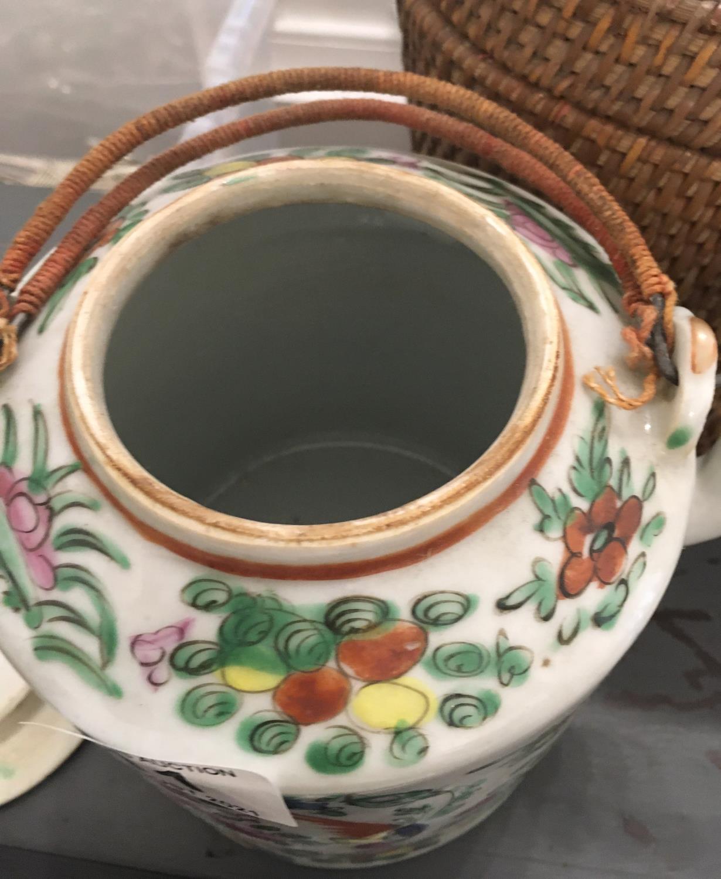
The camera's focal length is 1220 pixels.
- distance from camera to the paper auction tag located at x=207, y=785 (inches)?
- around 7.4 inches
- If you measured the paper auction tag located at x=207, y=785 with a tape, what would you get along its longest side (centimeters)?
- around 4.5 centimeters
